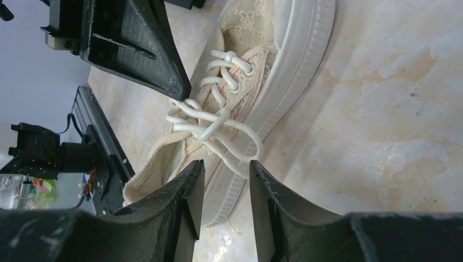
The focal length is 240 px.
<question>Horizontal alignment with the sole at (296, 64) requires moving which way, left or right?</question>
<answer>I'm going with right.</answer>
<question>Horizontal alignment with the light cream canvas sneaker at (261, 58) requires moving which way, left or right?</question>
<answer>I'm going with right.</answer>
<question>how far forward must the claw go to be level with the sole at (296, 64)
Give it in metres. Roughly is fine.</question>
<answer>0.06 metres.</answer>
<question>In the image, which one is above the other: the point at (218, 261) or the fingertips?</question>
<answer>In the image, the fingertips are above the point at (218, 261).</answer>
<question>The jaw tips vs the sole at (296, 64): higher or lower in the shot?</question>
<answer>The jaw tips are lower in the shot.</answer>
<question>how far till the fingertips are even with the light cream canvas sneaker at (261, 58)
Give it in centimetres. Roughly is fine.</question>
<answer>6 centimetres from the fingertips.</answer>
